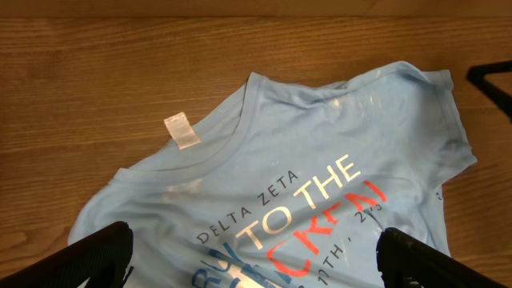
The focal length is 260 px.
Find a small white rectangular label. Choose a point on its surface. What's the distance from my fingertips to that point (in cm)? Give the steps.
Where the fingertips would meet: at (253, 236), depth ~ 9.5 cm
Small white rectangular label: at (184, 135), depth ~ 32.2 cm
Ahead = object depth - fingertip depth = 32.2 - 9.5 = 22.7 cm
Right of the fingertips ~ -8.8 cm
Down from the fingertips ~ -4.5 cm
Straight-line distance = sqrt(ahead**2 + right**2 + down**2) = sqrt(22.7**2 + (-8.8)**2 + (-4.5)**2) = 24.8 cm
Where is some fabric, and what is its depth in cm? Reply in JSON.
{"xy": [258, 209], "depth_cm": 31.9}
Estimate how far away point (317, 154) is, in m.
0.35
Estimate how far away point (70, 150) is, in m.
0.30
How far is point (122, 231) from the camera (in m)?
0.09
